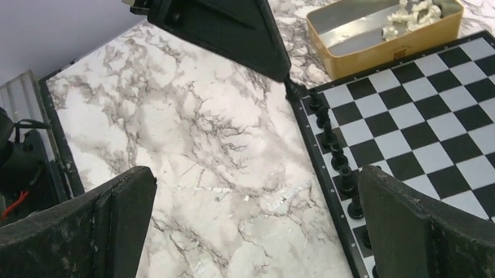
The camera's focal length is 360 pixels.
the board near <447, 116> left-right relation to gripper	Right
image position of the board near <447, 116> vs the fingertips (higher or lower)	Higher
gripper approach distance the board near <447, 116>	19.2 cm
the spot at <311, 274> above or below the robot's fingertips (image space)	Below
